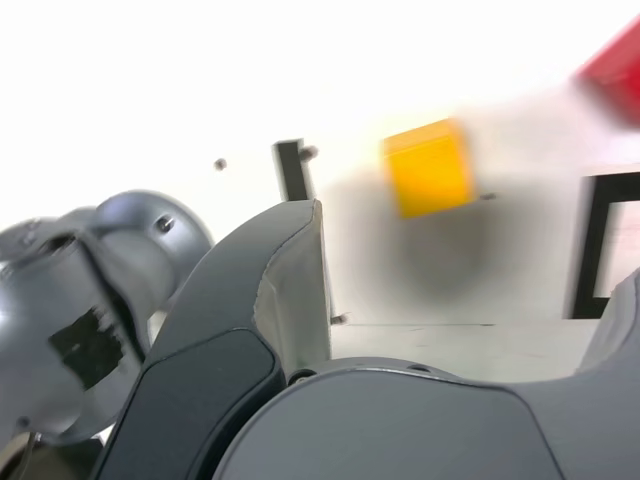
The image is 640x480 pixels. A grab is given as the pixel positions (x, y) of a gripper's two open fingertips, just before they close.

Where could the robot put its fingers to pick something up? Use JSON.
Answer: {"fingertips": [[374, 176], [479, 148]]}

